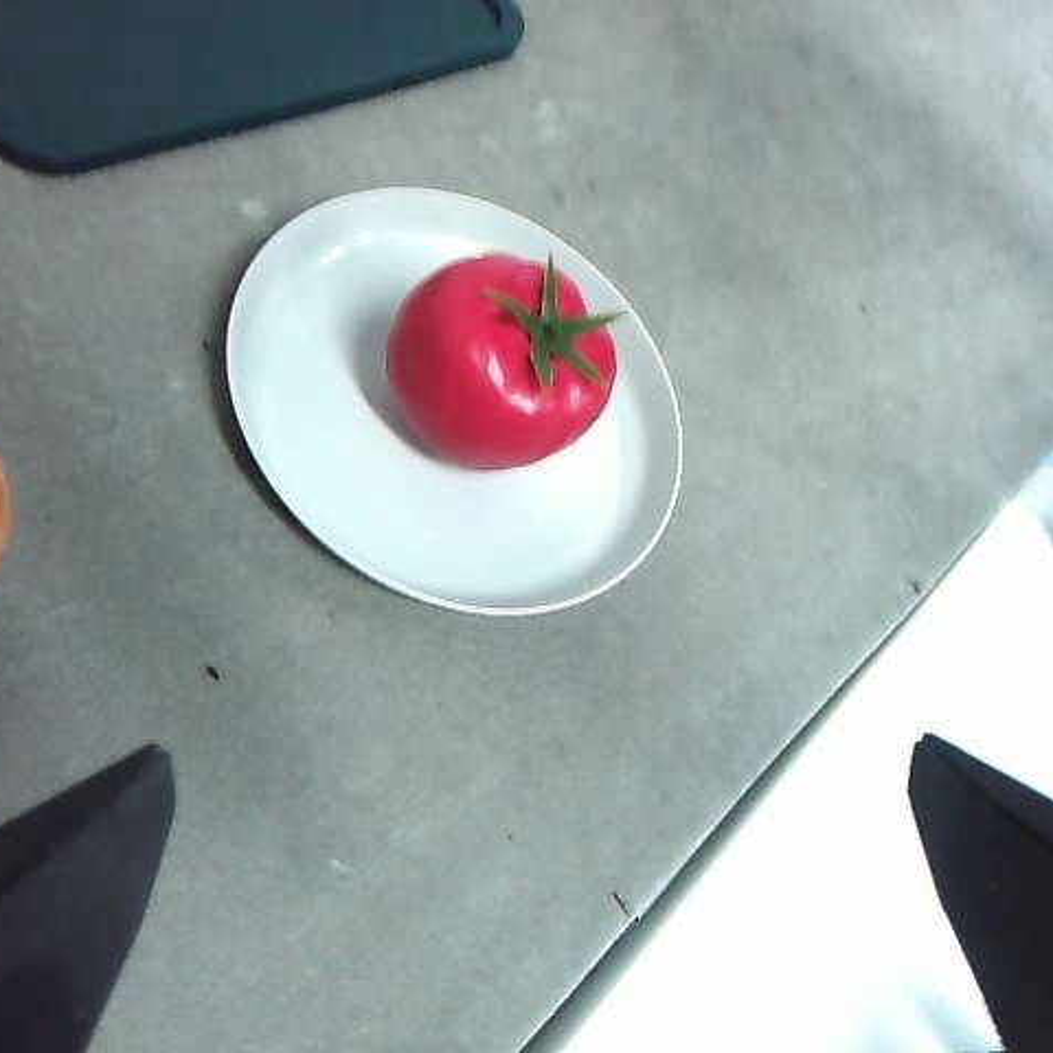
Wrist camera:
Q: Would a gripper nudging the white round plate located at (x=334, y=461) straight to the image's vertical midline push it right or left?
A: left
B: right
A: B: right
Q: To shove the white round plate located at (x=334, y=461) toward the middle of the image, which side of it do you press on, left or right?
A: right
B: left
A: B: left
